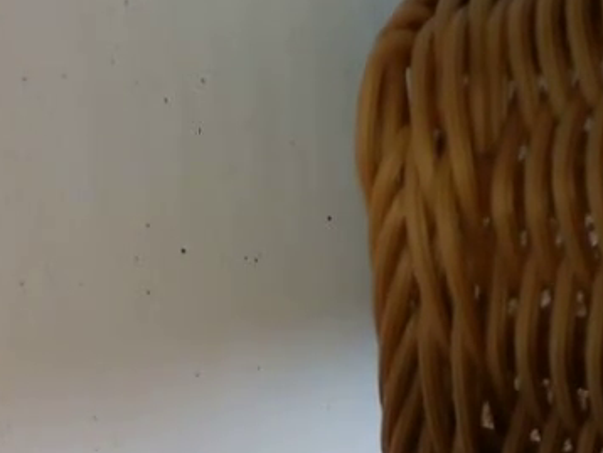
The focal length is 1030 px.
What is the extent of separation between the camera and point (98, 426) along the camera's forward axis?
27.7 cm

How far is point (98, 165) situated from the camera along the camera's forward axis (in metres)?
0.272

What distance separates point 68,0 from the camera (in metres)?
0.264

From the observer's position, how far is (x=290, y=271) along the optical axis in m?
0.316

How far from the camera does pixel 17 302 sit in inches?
10.24

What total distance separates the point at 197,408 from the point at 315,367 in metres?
0.045

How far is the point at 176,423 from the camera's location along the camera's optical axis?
0.962ft

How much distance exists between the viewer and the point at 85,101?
0.881 feet

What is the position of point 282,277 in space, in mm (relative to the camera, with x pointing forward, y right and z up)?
(314, -6, -15)

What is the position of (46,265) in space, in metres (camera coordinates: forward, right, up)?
(0.264, -0.063, -0.009)

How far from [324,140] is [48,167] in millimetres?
92

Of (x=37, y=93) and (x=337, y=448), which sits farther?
(x=337, y=448)

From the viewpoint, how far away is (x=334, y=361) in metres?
0.331

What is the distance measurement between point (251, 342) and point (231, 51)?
0.280 ft

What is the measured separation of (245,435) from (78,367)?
0.199 feet

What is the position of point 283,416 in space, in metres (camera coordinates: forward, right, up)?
(0.319, -0.005, -0.058)

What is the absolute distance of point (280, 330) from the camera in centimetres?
31.6

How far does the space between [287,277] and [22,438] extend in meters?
0.090

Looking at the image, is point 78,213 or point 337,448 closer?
point 78,213

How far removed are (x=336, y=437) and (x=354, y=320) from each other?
0.037m
